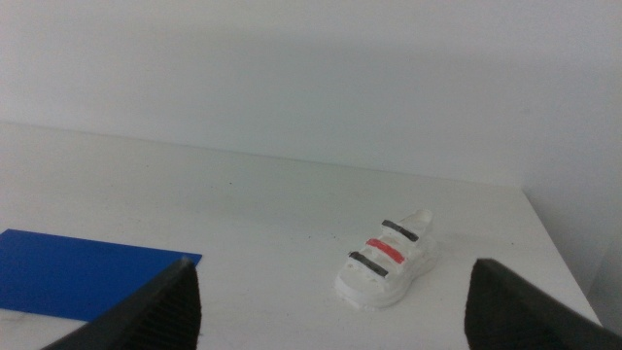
The lateral offset of the shoe from the gripper fingertips is 58 mm to the right.
The axial distance from the jaws to the shoe is 227 mm.
